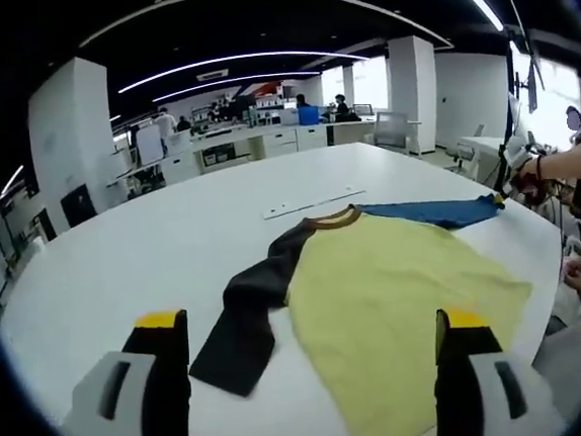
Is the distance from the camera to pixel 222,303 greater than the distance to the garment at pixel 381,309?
yes
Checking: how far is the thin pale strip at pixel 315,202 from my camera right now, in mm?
567 mm
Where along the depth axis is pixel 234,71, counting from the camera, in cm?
506.1 cm
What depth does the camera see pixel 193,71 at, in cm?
419.9 cm
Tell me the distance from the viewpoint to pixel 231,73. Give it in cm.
508.3 cm
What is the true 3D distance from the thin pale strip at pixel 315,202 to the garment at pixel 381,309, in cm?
36.4 cm
